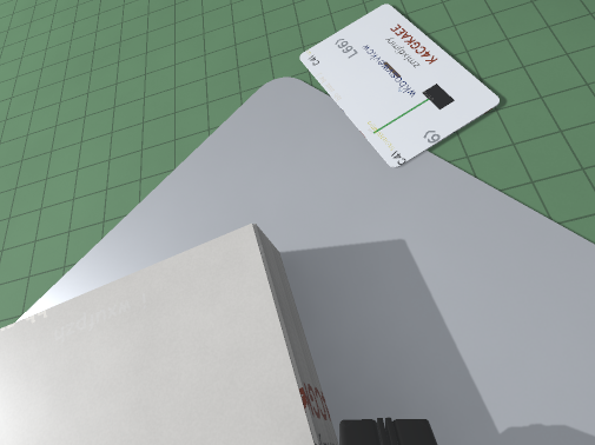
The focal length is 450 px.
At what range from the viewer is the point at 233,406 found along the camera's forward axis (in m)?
0.130

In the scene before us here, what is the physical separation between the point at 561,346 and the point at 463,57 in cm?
12.8

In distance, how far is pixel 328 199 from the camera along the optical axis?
0.602ft

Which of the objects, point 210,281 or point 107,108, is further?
point 107,108

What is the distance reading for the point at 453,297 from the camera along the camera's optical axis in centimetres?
15.3

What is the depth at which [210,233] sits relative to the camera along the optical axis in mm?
192

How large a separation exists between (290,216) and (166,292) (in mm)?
58

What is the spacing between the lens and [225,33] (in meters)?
0.250

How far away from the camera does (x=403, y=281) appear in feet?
0.526

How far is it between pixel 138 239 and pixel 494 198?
5.86 inches

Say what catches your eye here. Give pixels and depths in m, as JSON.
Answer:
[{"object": "card", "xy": [397, 84], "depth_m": 0.199}]

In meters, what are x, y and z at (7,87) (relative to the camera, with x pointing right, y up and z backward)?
(-0.181, 0.085, -0.284)

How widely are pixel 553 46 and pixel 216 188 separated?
160 millimetres

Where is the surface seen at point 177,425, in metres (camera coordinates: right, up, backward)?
(-0.034, -0.058, -0.133)

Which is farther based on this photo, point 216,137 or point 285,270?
point 216,137

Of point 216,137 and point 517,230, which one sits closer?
point 517,230

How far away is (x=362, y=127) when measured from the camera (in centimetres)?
19.3

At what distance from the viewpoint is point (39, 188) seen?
0.770 feet
